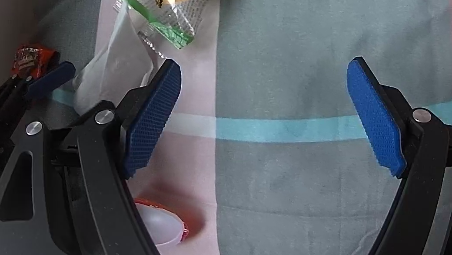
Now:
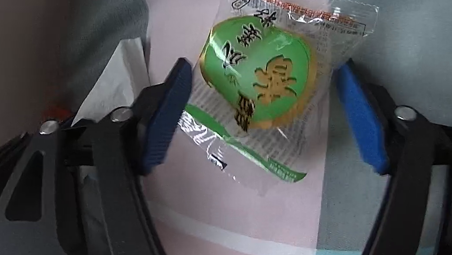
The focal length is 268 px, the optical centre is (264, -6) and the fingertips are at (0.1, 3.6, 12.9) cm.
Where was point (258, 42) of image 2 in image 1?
out of view
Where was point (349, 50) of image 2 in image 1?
out of view
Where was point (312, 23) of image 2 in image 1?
out of view
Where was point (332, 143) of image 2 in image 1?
[221, 22]
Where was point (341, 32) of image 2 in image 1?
out of view
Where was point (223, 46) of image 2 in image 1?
out of view
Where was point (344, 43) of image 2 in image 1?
out of view
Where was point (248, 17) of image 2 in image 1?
out of view
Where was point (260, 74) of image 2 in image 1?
out of view
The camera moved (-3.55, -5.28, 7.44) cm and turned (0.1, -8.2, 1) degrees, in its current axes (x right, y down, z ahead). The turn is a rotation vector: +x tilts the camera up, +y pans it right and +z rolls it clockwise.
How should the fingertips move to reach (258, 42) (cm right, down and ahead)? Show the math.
Same point in image 1: out of view, so can't triangulate
Depth ≈ 11.0 cm
Right of the camera = (x - centre x) · depth / focal length = (258 - 264) · 11.0 / 268 = -0.2 cm
Down from the camera = (y - centre y) · depth / focal length = (42 - (-6)) · 11.0 / 268 = 2.0 cm
From the fingertips = (right, down, depth) - fingertips = (-0.2, 2.0, 11.0) - (0.1, 3.6, 12.9) = (-0.3, -1.6, -1.9) cm
Between the fingers? no
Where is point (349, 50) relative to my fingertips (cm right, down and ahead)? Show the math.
Same point in image 1: out of view, so can't triangulate
Depth ≈ 11.4 cm
Right of the camera ≈ 3.8 cm
Down from the camera ≈ 2.5 cm
From the fingertips = (right, down, depth) - fingertips = (3.8, 2.5, 11.4) - (0.1, 3.6, 12.9) = (3.7, -1.1, -1.5) cm
Between the fingers? maybe
